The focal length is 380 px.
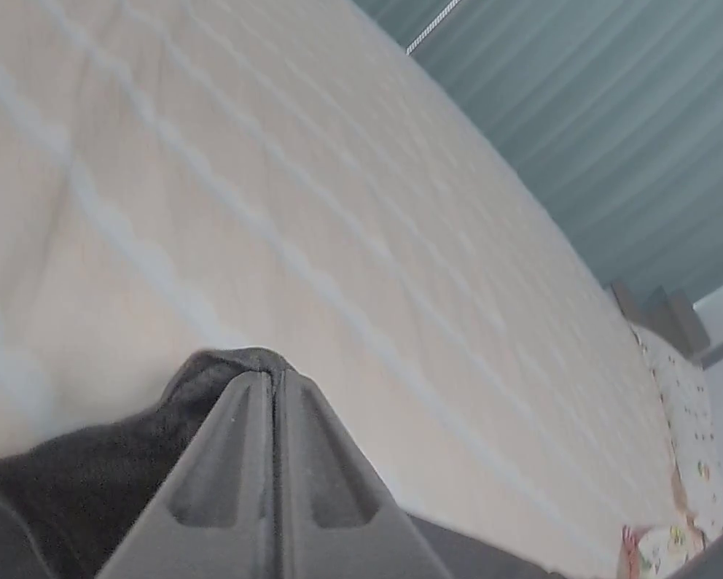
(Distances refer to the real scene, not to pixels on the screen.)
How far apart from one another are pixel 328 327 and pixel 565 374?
437mm

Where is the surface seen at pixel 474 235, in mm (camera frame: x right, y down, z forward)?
(149, -66, 504)

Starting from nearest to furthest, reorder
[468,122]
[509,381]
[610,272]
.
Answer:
[509,381] → [468,122] → [610,272]

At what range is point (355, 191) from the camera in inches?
13.12

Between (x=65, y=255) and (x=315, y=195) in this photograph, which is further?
(x=315, y=195)

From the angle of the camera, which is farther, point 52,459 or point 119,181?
point 119,181

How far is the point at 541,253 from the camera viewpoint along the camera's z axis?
2.496 ft

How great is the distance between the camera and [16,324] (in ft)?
0.350

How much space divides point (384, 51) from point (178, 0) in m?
0.574

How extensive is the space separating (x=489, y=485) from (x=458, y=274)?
203 mm

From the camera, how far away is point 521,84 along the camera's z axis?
1175mm

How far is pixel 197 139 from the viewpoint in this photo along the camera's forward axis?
0.218m

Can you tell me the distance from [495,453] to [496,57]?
127.0 centimetres

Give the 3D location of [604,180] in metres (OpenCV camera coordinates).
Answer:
(0.941, -0.354, 1.329)

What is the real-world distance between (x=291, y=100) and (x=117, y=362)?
293mm

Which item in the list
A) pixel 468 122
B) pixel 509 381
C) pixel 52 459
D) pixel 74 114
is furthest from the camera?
pixel 468 122

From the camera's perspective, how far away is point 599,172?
1312mm

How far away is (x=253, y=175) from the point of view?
243 mm

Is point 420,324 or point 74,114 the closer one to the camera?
point 74,114

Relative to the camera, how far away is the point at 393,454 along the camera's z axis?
0.749ft

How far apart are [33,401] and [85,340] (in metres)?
0.031

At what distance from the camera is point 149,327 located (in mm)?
150

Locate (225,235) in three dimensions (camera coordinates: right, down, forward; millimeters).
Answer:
(-76, -29, 203)
